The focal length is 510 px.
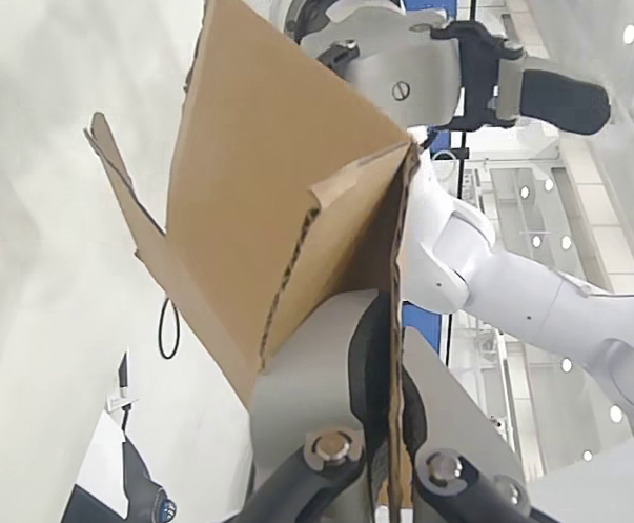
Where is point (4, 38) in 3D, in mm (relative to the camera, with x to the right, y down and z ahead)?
(-162, -115, 295)

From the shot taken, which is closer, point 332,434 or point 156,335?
point 332,434

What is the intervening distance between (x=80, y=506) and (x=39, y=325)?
52.6cm

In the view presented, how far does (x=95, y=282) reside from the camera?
367 mm

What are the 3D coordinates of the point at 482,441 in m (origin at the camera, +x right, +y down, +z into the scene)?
(0.030, 0.033, 0.087)

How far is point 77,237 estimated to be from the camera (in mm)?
350

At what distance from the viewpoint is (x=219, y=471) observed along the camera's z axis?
2.071 metres

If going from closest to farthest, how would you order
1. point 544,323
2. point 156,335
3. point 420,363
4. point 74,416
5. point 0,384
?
point 420,363, point 0,384, point 74,416, point 544,323, point 156,335

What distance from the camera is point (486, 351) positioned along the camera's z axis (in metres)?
5.460

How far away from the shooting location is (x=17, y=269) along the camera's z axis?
295 mm

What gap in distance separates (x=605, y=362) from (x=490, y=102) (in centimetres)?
41.9

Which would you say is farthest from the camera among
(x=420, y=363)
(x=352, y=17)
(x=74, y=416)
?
(x=74, y=416)

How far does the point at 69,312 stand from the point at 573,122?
1.010 ft

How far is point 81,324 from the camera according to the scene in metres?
0.348

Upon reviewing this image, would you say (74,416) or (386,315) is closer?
(386,315)

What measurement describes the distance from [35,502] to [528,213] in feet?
21.371

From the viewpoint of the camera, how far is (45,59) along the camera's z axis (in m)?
0.327

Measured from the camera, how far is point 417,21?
23.9cm

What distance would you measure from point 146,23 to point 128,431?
4.143 feet

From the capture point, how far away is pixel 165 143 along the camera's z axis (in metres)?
0.484

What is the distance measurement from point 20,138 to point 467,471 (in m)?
0.308

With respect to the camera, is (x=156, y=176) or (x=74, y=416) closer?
(x=74, y=416)

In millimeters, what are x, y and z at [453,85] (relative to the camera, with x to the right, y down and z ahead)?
(61, -79, 231)
